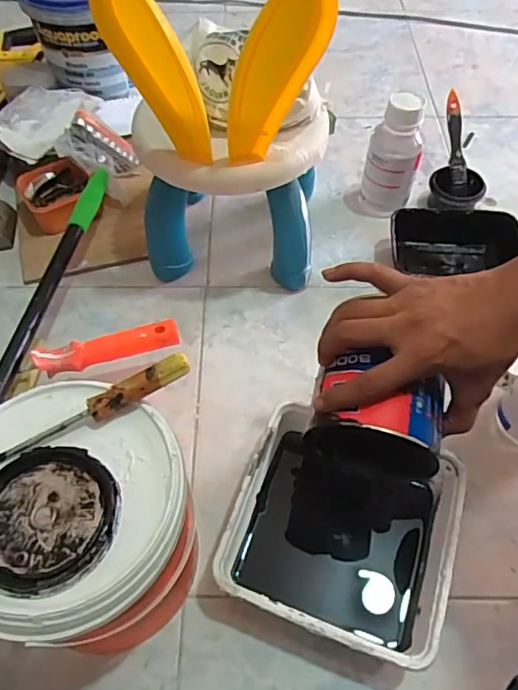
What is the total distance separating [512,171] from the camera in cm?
87.9

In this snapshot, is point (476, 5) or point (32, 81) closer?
point (32, 81)

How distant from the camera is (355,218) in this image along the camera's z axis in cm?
81.3

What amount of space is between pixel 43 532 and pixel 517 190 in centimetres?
82.2

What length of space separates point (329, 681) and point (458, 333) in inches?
13.17

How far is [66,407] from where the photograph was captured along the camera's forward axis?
1.398 ft

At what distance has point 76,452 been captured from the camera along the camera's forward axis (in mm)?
401

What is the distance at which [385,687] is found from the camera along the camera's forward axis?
0.49 meters

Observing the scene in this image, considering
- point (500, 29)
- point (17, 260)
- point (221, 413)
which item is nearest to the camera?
point (221, 413)

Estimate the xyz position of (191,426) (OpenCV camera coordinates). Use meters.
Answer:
(-0.079, 0.095, 0.627)

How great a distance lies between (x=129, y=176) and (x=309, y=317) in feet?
1.28

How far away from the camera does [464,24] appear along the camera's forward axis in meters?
1.14

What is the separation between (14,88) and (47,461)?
29.90 inches

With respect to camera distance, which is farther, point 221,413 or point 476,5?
point 476,5

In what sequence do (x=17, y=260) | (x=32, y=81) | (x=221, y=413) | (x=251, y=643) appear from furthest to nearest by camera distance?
(x=32, y=81) > (x=17, y=260) > (x=221, y=413) > (x=251, y=643)

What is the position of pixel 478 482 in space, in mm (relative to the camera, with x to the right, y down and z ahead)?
(239, 150, 595)

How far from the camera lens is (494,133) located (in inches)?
36.57

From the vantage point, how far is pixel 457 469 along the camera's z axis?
530 millimetres

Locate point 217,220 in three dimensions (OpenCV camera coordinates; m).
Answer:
(-0.063, -0.186, 0.802)

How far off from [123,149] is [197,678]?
28.31 inches

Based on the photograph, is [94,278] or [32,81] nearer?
[94,278]

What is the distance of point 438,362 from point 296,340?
311 mm

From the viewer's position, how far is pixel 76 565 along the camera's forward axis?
35.6 centimetres
